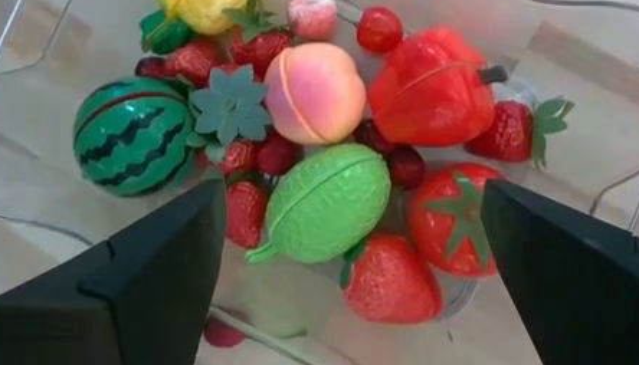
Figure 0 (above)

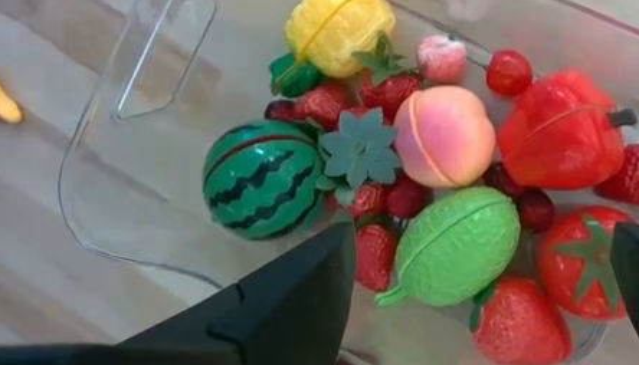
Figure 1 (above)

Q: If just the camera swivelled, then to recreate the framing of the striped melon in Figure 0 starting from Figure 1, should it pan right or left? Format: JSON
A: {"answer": "right"}
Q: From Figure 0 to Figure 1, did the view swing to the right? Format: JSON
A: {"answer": "no"}
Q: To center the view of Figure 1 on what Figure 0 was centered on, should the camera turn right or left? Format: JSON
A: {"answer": "right"}
